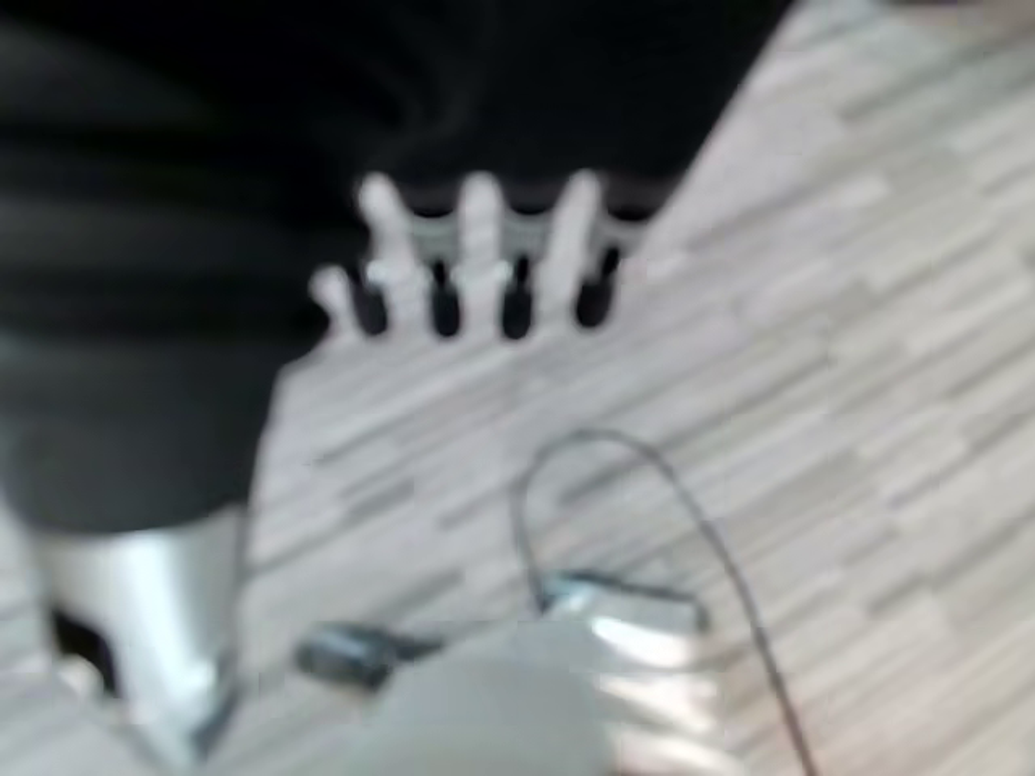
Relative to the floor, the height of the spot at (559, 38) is 55.3 centimeters.
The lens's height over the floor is 63.9 centimeters.
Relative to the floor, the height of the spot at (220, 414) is 51.1 centimeters.
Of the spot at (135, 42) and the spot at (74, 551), the spot at (74, 551) is lower.
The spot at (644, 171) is 55.2 centimeters above the floor.
